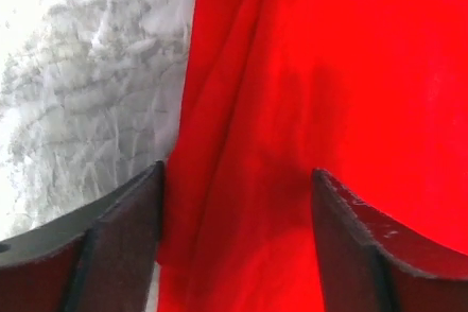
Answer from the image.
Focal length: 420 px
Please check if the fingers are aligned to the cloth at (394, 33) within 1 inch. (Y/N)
N

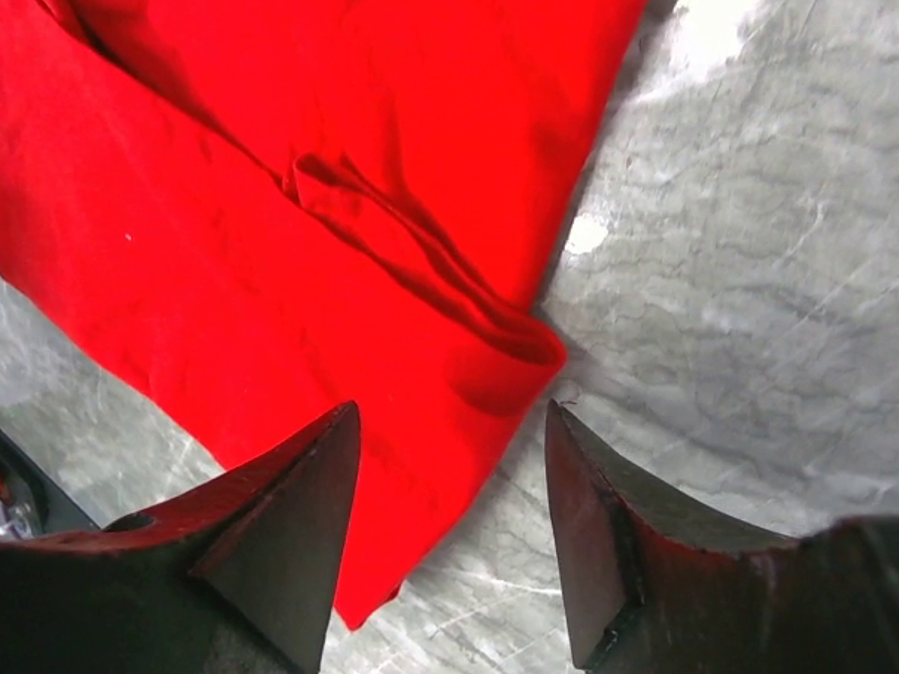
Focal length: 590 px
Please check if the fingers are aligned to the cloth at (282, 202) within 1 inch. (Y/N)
N

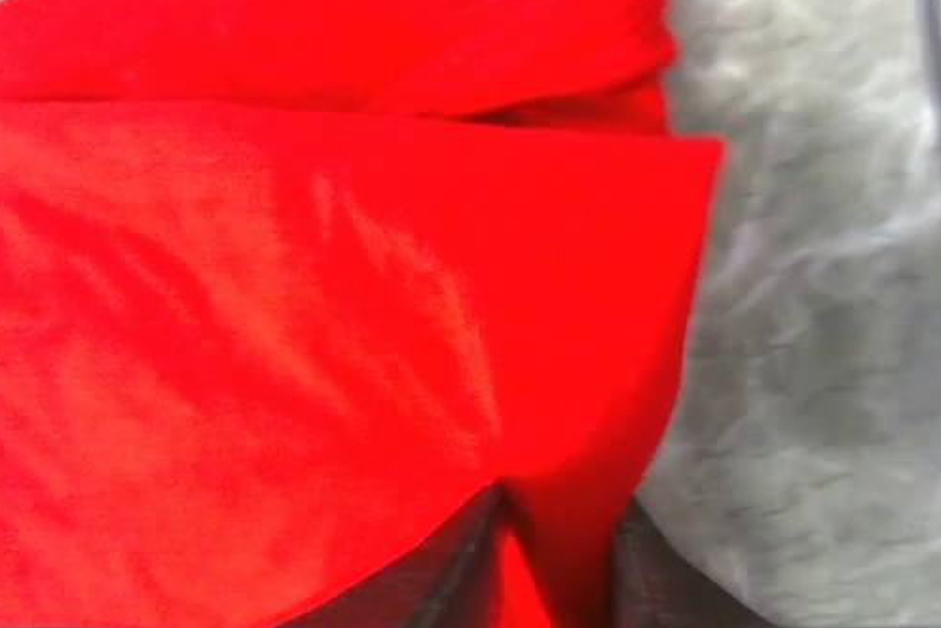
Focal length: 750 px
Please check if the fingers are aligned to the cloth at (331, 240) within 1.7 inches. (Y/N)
N

